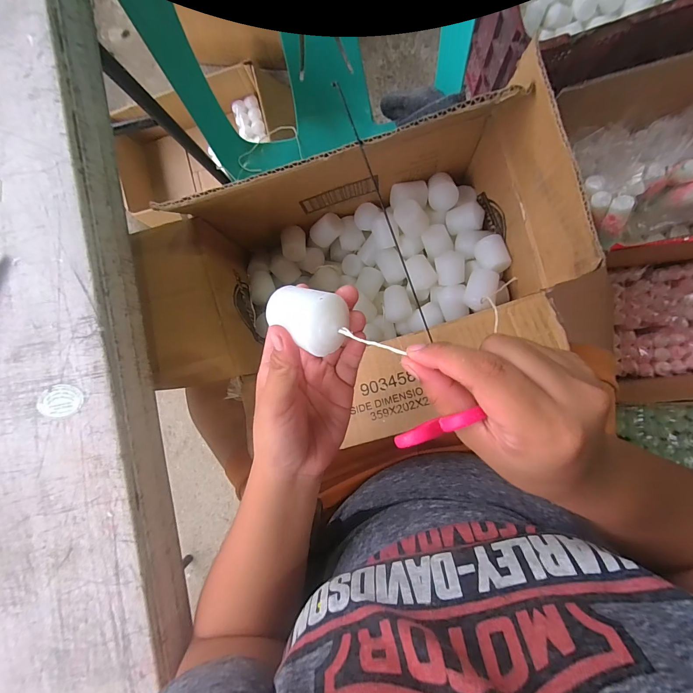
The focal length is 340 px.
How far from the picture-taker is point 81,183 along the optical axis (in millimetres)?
281

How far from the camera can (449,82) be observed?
1.538 feet

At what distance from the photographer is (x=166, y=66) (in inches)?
16.84

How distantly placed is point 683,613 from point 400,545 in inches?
6.67

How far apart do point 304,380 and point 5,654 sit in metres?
0.341

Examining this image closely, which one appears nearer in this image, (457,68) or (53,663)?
(53,663)

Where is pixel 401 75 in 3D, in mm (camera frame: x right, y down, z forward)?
(156, -769, 959)

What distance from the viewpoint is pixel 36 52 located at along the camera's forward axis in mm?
279

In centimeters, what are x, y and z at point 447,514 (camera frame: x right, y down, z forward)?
(8.9, 14.8, 29.8)

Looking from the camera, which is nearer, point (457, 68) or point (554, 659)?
point (554, 659)

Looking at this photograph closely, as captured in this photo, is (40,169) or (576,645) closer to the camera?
(576,645)

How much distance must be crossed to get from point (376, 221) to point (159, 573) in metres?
0.458

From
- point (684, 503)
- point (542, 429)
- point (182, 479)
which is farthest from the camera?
point (182, 479)

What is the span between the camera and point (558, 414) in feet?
0.466

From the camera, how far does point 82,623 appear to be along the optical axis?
275 millimetres

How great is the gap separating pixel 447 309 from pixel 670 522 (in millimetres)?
293

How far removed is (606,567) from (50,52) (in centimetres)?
55.5

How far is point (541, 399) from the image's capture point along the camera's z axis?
14.5cm

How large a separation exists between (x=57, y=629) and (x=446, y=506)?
34.1 centimetres

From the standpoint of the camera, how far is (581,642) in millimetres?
171

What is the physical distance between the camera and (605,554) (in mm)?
210

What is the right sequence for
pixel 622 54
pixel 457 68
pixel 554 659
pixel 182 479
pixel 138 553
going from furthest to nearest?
pixel 182 479 > pixel 622 54 > pixel 457 68 > pixel 138 553 > pixel 554 659

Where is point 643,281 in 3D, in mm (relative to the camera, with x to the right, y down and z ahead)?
(650, -143, 739)
